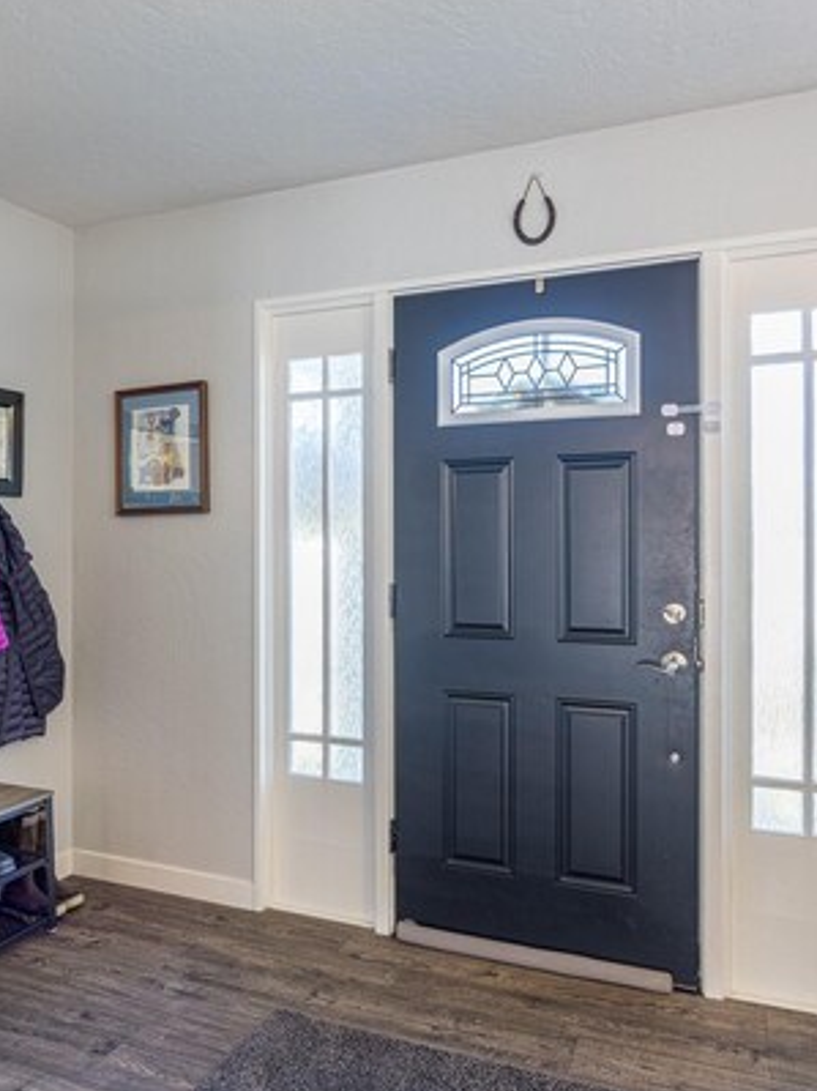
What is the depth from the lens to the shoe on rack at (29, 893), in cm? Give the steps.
Opposite edges: (0, 897), (50, 898)
Physical span across the line of sight ≈ 17.2 cm
Span in the image = sqrt((50 - 0)^2 + (898 - 897)^2) = 50 px
Focal length ≈ 820 px
Distance from the camera = focal length * physical span / span in the image = 820 * 17.2 / 50 = 282.1 cm
